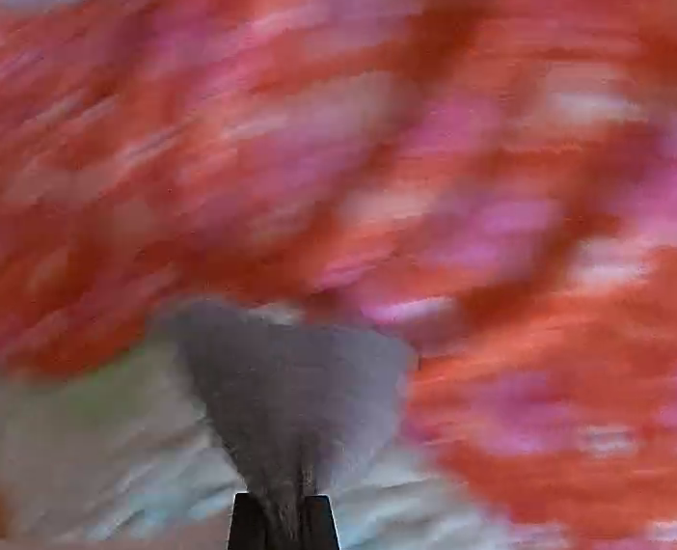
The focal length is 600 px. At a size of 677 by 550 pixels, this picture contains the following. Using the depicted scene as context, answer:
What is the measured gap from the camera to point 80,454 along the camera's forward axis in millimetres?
202

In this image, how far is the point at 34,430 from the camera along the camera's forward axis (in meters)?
0.209

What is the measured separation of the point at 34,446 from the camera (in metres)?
0.205

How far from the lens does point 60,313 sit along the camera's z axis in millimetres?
238

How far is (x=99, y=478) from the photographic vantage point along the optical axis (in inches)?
7.66
